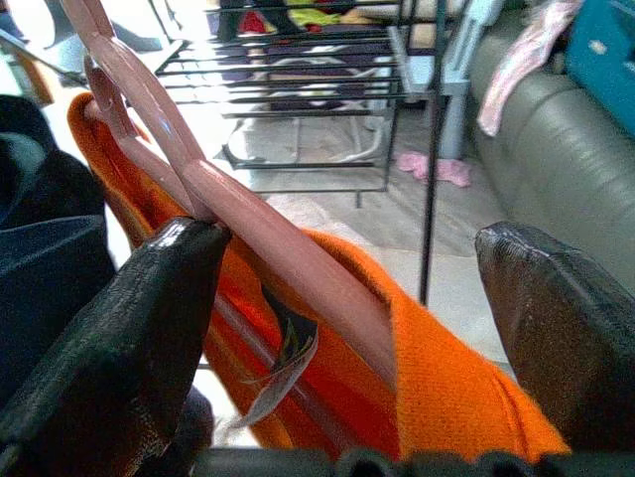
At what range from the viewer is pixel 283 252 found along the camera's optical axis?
81mm

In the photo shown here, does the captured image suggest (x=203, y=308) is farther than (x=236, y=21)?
No

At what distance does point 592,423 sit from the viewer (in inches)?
2.44

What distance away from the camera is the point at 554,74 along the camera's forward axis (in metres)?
0.90

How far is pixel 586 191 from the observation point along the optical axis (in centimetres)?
70.7

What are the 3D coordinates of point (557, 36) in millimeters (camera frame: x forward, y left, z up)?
(909, -540, 448)

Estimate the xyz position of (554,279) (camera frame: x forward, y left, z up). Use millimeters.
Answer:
(71, -41, -8)

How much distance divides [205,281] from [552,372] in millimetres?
67

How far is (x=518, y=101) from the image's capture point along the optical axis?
931mm

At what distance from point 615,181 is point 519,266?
719 millimetres

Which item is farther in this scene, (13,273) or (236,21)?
(236,21)

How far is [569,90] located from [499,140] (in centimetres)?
22.2

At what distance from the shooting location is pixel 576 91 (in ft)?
2.70

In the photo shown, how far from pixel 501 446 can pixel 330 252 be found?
1.78 inches

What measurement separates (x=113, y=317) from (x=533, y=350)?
0.07 metres

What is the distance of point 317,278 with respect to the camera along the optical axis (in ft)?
0.25

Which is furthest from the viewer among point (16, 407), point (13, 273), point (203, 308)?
point (13, 273)

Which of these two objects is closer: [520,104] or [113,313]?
[113,313]

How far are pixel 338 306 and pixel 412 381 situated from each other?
0.74 inches

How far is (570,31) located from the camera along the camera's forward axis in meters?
0.87

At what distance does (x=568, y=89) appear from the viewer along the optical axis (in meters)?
0.84

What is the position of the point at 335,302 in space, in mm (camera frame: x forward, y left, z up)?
(74, -3, -13)

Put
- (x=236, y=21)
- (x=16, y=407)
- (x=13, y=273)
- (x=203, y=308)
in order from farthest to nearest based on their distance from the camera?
(x=236, y=21), (x=13, y=273), (x=203, y=308), (x=16, y=407)
